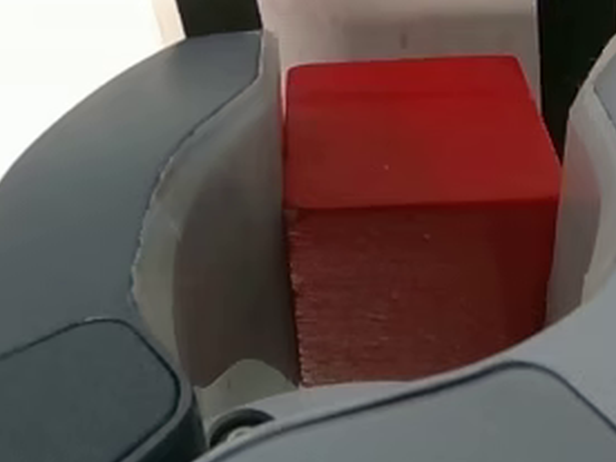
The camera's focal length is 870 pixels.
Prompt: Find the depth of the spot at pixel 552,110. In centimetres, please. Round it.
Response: 21cm.

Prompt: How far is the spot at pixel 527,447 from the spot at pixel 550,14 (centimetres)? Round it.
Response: 15cm.

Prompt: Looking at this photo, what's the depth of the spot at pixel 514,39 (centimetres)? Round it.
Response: 20cm.

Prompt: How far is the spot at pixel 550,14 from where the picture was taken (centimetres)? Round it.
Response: 19cm.

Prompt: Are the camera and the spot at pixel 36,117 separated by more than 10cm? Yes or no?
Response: Yes.

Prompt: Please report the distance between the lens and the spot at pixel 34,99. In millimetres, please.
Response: 206mm.

